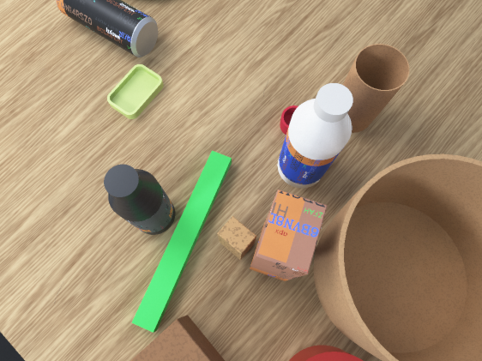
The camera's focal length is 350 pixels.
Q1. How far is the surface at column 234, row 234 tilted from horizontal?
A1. 0 degrees

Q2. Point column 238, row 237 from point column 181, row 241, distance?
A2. 3.1 inches

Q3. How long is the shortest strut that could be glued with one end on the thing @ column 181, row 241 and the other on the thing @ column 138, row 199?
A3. 0.4 inches

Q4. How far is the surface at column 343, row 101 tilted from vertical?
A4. 90 degrees

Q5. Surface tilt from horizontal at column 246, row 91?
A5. 0 degrees

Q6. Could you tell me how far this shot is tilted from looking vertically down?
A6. 18 degrees

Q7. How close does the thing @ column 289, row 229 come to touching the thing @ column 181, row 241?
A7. 2.6 inches

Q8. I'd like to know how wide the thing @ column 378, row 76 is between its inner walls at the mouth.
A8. 2.2 inches

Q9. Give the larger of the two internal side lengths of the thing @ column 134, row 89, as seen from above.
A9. 2.5 inches

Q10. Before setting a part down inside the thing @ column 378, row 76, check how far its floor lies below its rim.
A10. 3.8 inches

